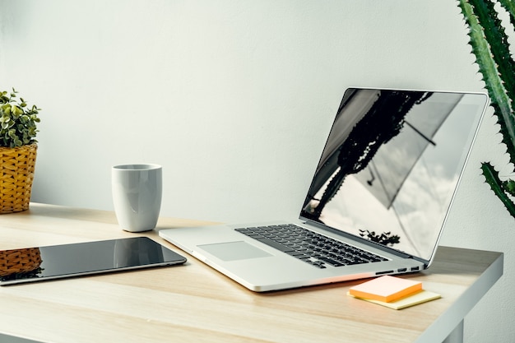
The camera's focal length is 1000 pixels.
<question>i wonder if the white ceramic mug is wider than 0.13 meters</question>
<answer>nope</answer>
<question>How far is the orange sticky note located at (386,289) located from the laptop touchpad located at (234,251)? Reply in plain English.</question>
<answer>0.24 meters or so.</answer>
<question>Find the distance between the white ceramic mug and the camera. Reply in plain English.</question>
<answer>I'd say 1.42 meters.</answer>
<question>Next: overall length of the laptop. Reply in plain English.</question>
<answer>It measures roughly 0.41 meters.</answer>
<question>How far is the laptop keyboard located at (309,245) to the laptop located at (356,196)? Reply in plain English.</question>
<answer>My estimate is 0.12 meters.</answer>
